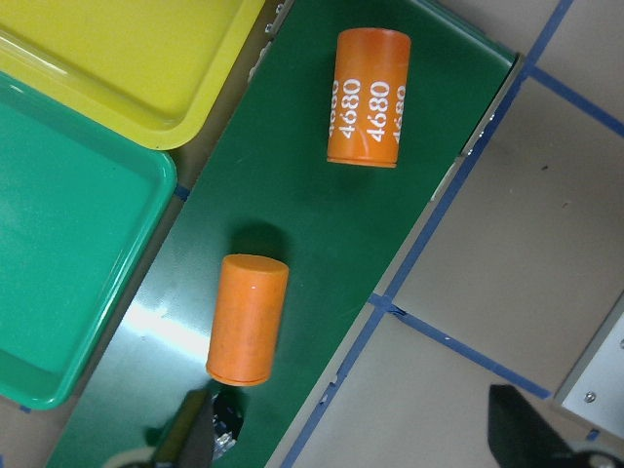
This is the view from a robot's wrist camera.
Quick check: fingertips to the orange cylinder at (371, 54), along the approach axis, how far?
~125 millimeters
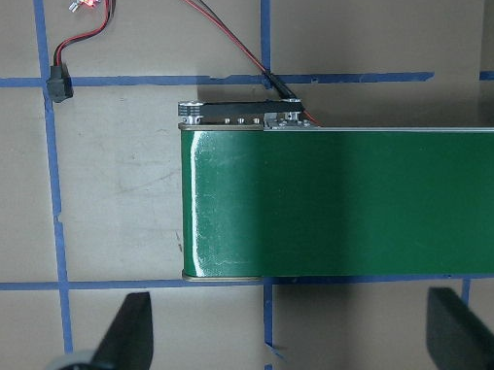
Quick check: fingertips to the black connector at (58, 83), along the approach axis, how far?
~322 millimeters
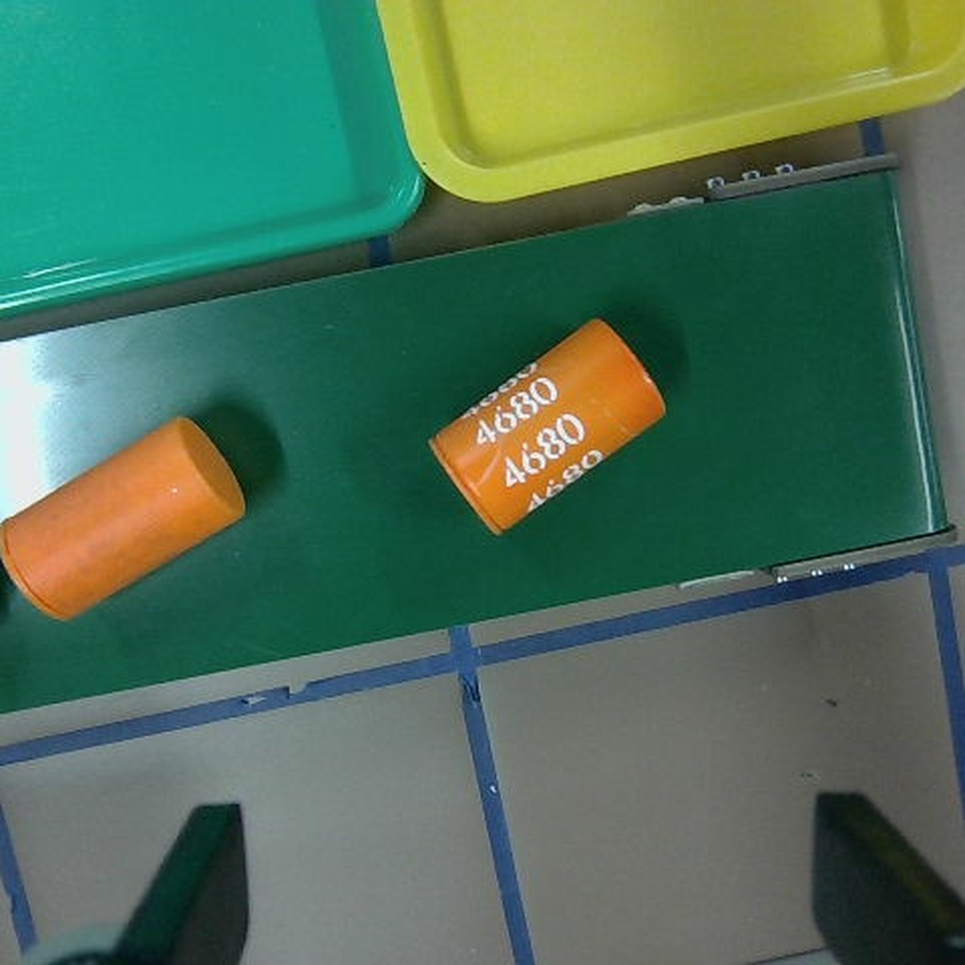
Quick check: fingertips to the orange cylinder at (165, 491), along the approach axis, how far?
~196 millimeters
